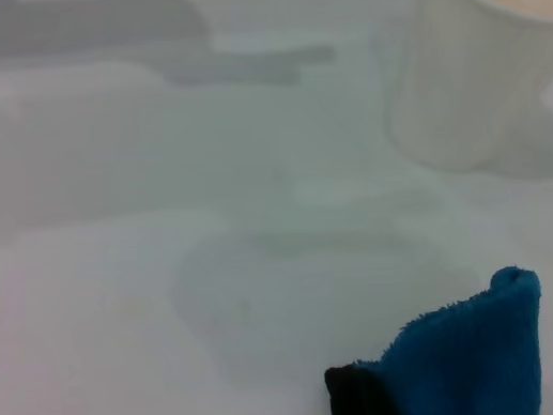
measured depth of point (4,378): 195 mm.
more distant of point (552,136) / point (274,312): Point (552,136).
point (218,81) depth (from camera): 289 mm.
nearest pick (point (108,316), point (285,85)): Point (108,316).
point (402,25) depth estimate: 336 mm.
